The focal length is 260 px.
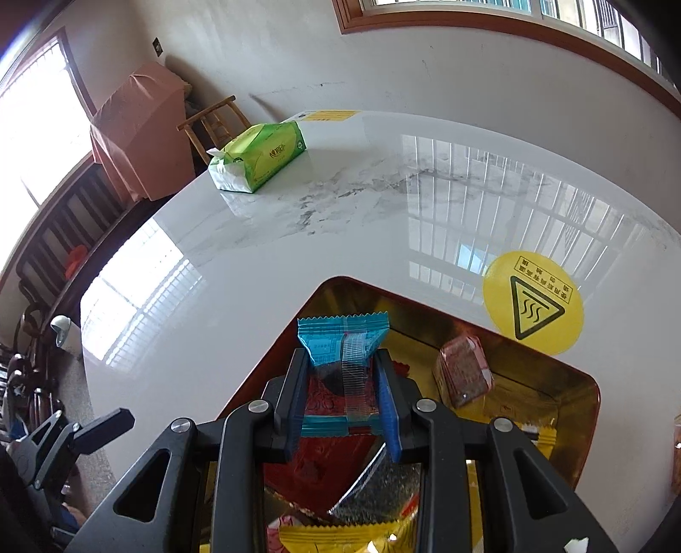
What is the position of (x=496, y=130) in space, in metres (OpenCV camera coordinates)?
(0.574, -0.579, 0.700)

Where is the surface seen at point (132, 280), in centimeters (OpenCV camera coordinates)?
(-31.4, -1.3, 30.6)

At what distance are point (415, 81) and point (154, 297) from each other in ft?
3.49

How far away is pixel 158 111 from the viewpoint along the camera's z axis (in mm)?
1199

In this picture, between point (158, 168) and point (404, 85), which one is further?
point (158, 168)

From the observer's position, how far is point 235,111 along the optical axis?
1238mm

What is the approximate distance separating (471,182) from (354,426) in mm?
283

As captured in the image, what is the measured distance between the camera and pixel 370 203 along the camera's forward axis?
0.881ft

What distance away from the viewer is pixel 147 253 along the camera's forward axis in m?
0.33

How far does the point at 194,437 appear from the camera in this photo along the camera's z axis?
0.206 feet

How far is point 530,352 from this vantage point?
10.1 centimetres

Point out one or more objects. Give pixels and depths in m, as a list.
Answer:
- yellow warning sticker [532, 308]: 0.161 m
- blue snack packet [341, 340]: 0.114 m

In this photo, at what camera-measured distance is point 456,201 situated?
0.802 feet

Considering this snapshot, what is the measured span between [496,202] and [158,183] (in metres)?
2.12

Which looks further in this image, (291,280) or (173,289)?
(173,289)

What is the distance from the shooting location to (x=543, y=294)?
0.16 m

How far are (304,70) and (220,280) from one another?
4.095 ft

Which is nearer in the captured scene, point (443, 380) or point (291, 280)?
point (443, 380)
